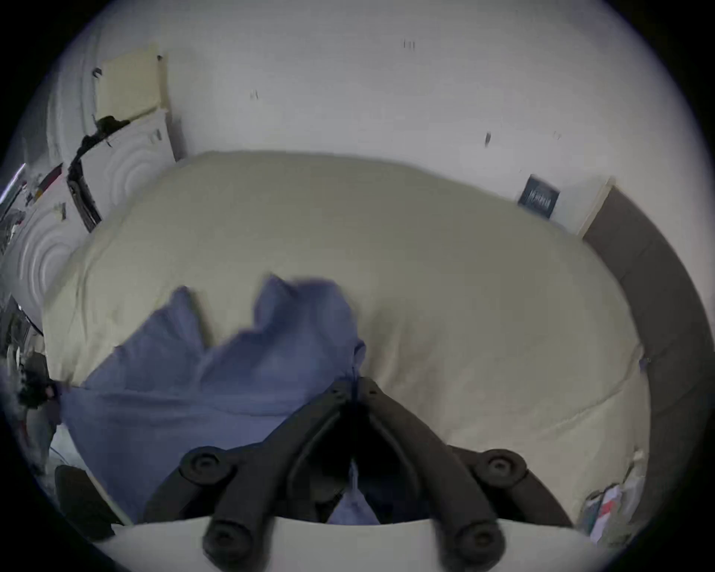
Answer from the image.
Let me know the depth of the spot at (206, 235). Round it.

33 cm.

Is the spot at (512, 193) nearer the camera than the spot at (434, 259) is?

No.

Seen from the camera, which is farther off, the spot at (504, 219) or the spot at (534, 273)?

The spot at (504, 219).

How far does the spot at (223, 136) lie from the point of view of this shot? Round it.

73 cm.

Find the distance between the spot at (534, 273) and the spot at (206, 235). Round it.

65 cm.

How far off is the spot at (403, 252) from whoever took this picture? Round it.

33 cm.

